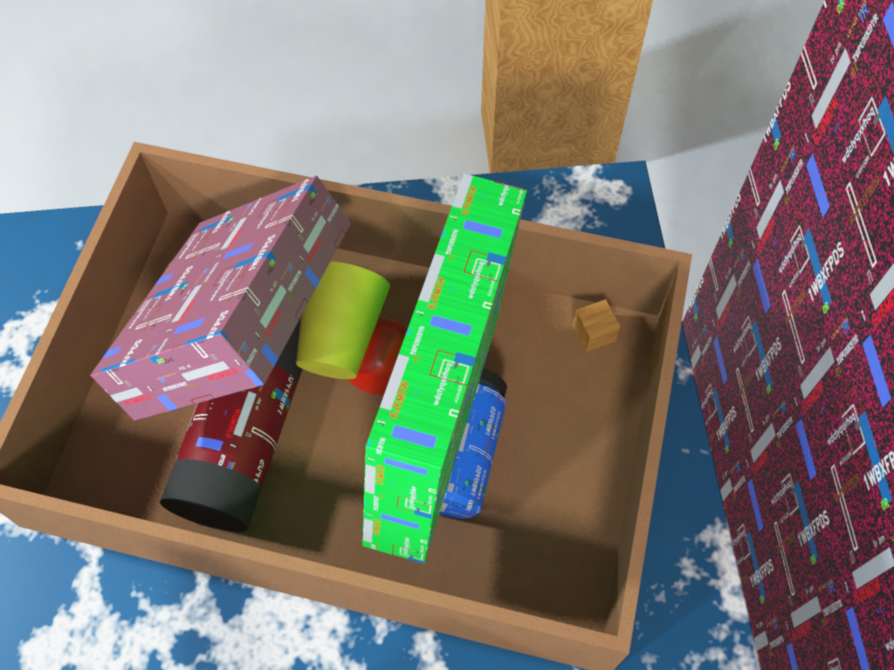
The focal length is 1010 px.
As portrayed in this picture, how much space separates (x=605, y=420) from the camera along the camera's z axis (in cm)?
105.9

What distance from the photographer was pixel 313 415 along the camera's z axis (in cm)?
106.3

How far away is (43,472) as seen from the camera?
3.326ft

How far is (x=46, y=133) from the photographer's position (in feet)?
6.771

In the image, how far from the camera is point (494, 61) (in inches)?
68.53

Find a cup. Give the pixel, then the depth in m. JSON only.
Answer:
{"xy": [340, 320], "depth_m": 0.953}

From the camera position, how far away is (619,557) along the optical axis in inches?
38.10

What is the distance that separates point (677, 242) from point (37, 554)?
4.357 feet

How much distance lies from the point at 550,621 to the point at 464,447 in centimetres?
19.4

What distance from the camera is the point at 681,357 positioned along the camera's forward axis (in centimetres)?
109.4

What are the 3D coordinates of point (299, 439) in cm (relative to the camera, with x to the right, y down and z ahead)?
(-15.4, 10.9, 105.1)

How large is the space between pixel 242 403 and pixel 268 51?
1374 mm

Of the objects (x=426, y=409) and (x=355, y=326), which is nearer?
(x=426, y=409)

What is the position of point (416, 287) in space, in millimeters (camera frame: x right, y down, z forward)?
(-34, -53, 1132)

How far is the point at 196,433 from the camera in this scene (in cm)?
96.7

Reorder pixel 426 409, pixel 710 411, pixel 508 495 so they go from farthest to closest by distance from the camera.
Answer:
1. pixel 710 411
2. pixel 508 495
3. pixel 426 409

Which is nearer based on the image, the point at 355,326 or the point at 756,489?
the point at 355,326

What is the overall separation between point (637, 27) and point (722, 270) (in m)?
0.485
